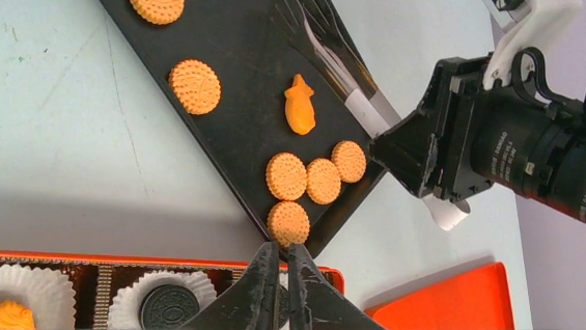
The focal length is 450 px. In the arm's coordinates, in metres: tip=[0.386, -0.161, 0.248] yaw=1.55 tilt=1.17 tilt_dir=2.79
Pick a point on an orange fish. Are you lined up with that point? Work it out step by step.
Orange fish: at (299, 106)
Going straight down, the gripper lands at: (115, 264)
Gap right in the picture ≈ 0.187 m
Gap up in the picture ≈ 0.165 m
Picture right, in the arm's axes = (cos(yaw), sin(yaw)) = (cos(1.55), sin(1.55)) = (0.021, 1.000)
Picture up, in the arm's axes = (-sin(yaw), cos(yaw)) = (-1.000, 0.021)
Move = gap right × picture right + gap up × picture up = 0.187 × (0.021, 1.000) + 0.165 × (-1.000, 0.021) = (-0.161, 0.190) m
Goal = tip + move = (0.386, -0.161) + (-0.161, 0.190) = (0.225, 0.029) m
Distance to move = √((-0.161)² + 0.190²) = 0.249 m
Lined up (within 0.02 m)? 0.249 ≥ 0.02, so no
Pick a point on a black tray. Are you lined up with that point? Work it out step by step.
Black tray: at (222, 33)
Going straight down, the gripper lands at: (115, 264)
Gap right in the picture ≈ 0.100 m
Gap up in the picture ≈ 0.221 m
Picture right, in the arm's axes = (cos(yaw), sin(yaw)) = (cos(1.55), sin(1.55)) = (0.021, 1.000)
Picture up, in the arm's axes = (-sin(yaw), cos(yaw)) = (-1.000, 0.021)
Move = gap right × picture right + gap up × picture up = 0.100 × (0.021, 1.000) + 0.221 × (-1.000, 0.021) = (-0.219, 0.105) m
Goal = tip + move = (0.386, -0.161) + (-0.219, 0.105) = (0.167, -0.056) m
Distance to move = √((-0.219)² + 0.105²) = 0.243 m
Lined up (within 0.02 m)? 0.243 ≥ 0.02, so no
